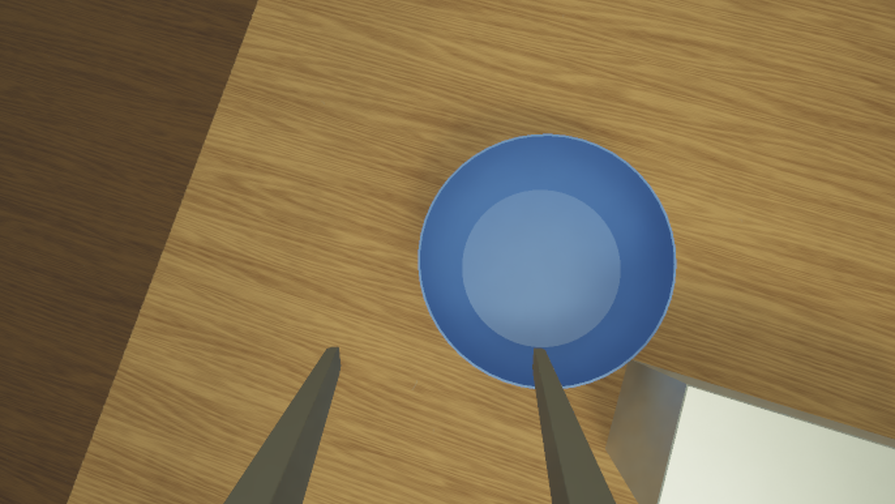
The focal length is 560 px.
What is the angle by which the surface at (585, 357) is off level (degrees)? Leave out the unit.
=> 69
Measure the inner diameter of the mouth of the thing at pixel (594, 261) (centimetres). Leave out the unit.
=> 17.1
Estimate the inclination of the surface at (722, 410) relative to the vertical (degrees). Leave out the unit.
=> 90
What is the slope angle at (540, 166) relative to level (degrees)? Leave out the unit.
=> 70
